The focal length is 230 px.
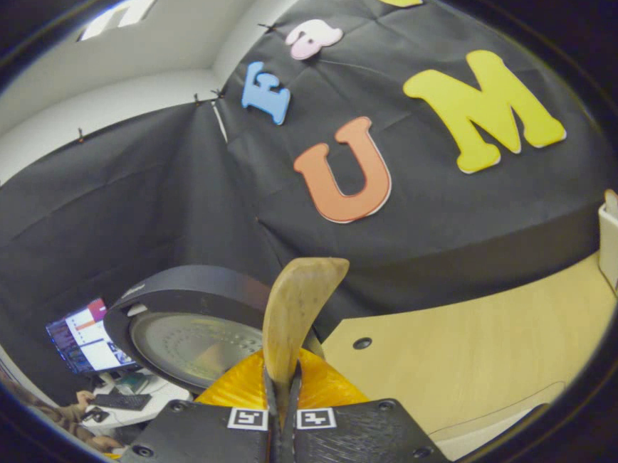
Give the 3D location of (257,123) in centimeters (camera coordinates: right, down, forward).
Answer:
(-20.4, -54.8, 91.1)

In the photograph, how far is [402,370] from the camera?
0.378 metres

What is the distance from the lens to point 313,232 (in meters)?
0.849

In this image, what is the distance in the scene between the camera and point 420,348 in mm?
426

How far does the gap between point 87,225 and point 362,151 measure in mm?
1164

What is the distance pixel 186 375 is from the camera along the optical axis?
0.679 ft

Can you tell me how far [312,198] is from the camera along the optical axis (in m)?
0.820

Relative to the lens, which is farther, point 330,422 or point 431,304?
point 431,304

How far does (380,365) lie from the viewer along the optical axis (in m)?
0.426

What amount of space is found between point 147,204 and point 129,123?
1.693ft

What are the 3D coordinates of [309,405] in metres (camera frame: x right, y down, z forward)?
(0.003, 0.077, 0.067)

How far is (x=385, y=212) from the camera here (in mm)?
653

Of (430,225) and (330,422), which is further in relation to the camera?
(430,225)

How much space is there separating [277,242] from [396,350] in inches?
26.82

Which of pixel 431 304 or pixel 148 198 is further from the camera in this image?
pixel 148 198

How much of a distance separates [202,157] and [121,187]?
415mm

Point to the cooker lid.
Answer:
[182,333]

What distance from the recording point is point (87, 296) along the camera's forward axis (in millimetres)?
702
